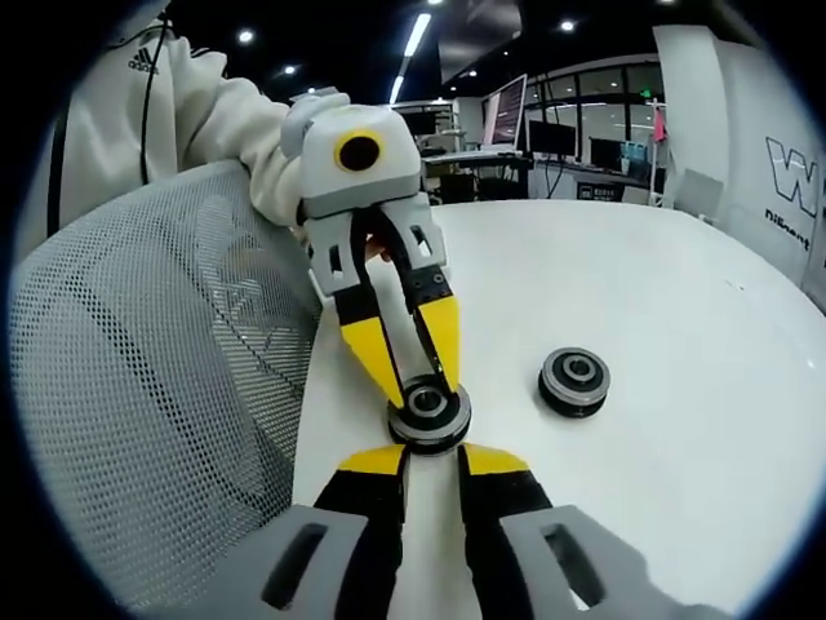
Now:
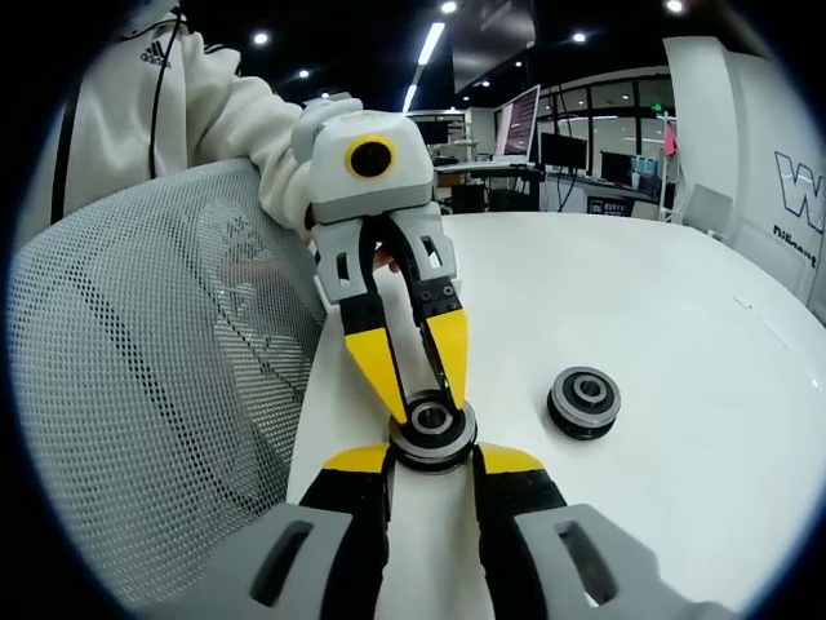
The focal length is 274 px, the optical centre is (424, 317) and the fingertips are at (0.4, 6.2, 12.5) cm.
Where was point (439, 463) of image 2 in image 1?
[435, 445]
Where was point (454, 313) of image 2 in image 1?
[445, 300]
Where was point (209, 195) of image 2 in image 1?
[202, 198]
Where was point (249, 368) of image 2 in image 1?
[248, 365]
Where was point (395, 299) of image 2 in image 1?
[388, 291]
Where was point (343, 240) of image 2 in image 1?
[335, 233]
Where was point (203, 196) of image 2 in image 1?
[195, 199]
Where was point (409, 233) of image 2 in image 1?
[399, 223]
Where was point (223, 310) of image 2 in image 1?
[221, 310]
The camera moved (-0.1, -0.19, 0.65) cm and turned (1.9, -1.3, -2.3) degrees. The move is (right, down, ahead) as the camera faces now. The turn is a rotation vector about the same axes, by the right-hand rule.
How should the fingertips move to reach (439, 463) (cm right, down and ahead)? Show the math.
Match in image 1: (435, 445)
Lens distortion: small
Corrected for the turn = (435, 445) rotated by (-1.9, 1.3, 2.3) degrees = (436, 457)
Shift in y = 457 − 463 = -6 px, too small to triangulate
Estimated depth ≈ 10.9 cm
Right of the camera ≈ 0.6 cm
Down from the camera ≈ 6.5 cm
From the fingertips = (right, down, depth) − fingertips = (0.6, 6.5, 10.9) − (0.4, 6.2, 12.5) = (0.2, 0.3, -1.6) cm
Is that point where the fingertips would close? yes
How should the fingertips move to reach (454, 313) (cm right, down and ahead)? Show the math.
Match in image 1: (445, 300)
Lens distortion: small
Corrected for the turn = (445, 300) rotated by (-1.9, 1.3, 2.3) degrees = (452, 310)
Shift in y = 310 − 313 = -3 px, too small to triangulate
Estimated depth ≈ 13.5 cm
Right of the camera = (x − centre x) × depth ÷ focal length = (454 − 424) × 13.5 ÷ 274 = 1.5 cm
Down from the camera = (y − centre y) × depth ÷ focal length = (313 − 317) × 13.5 ÷ 274 = -0.2 cm
From the fingertips = (right, down, depth) − fingertips = (1.5, -0.2, 13.5) − (0.4, 6.2, 12.5) = (1.1, -6.4, 1.0) cm
Is that point where the fingertips would close? no
